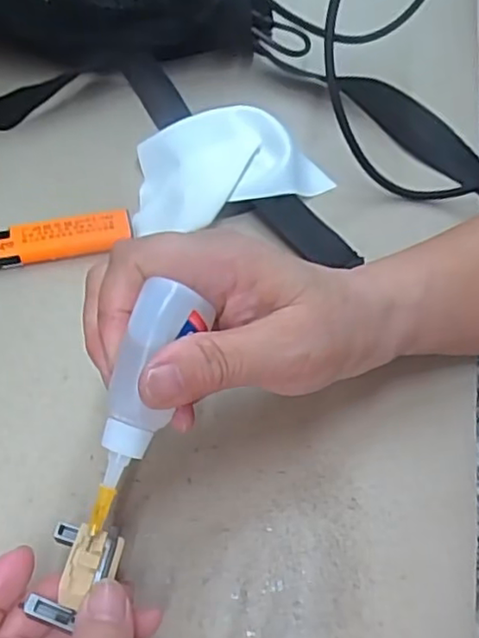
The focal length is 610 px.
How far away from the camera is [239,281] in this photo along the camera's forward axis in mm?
219

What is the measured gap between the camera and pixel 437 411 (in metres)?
0.296

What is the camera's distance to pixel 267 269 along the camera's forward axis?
8.70 inches

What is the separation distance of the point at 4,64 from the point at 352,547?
41.3cm

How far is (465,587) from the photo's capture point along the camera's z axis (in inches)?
9.56

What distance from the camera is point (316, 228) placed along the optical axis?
36.8 cm

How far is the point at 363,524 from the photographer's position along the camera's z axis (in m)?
0.257

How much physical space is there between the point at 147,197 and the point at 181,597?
237 millimetres

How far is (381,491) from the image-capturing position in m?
0.267

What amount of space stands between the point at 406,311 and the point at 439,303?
1.8cm

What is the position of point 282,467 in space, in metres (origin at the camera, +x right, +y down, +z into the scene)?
(0.019, 0.068, 0.270)

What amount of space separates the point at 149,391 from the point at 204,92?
0.315 meters

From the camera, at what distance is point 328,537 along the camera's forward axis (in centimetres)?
25.1

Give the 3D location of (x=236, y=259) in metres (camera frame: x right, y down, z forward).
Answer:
(-0.002, -0.018, 0.217)

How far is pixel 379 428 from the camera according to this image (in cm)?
28.7

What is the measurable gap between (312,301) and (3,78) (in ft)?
1.178

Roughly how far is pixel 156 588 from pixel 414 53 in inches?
22.04

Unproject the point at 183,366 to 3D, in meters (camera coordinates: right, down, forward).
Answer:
(-0.019, 0.017, 0.200)
